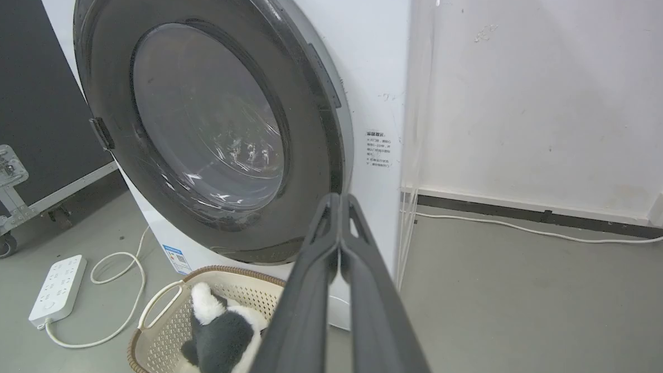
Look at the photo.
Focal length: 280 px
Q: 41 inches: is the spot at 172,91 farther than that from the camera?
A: no
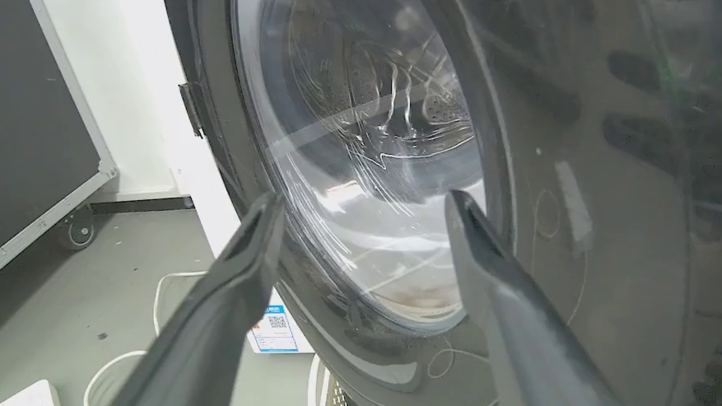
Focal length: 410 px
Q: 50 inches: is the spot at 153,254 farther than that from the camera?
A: no
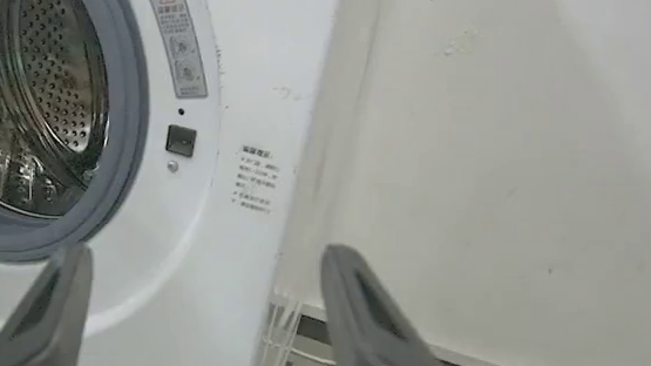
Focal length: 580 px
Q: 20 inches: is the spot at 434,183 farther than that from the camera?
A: yes
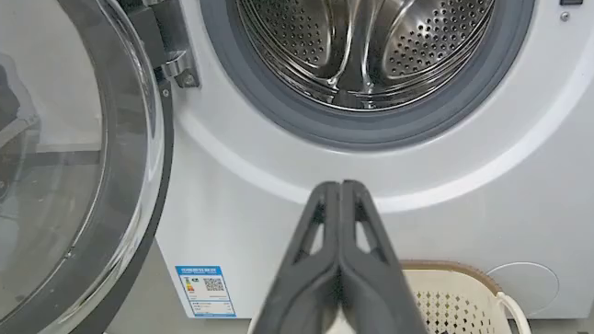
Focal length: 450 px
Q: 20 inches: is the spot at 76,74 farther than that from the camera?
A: no
